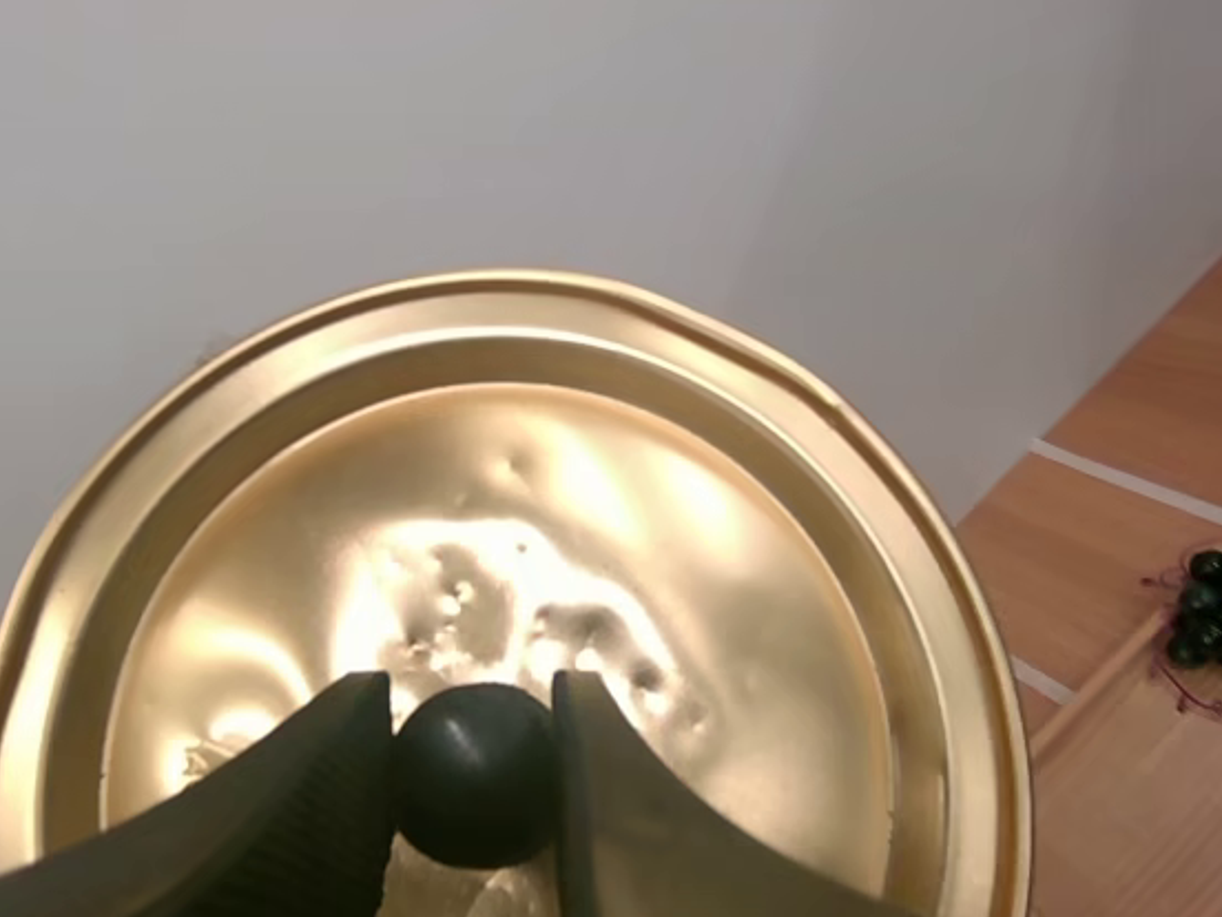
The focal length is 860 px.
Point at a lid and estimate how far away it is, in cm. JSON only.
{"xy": [503, 517], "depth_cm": 14.9}
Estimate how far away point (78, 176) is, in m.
0.268
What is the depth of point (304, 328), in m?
0.150
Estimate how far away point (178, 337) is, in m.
0.306
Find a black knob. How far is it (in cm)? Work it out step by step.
Location: (477, 780)
Edge pixels: (474, 685), (474, 867)
Apparent size = 867 − 685 = 182 px
True size ≈ 2.5 cm
Distance = focal length × true size / apparent size = 860 × 2.5 / 182 = 11.8 cm
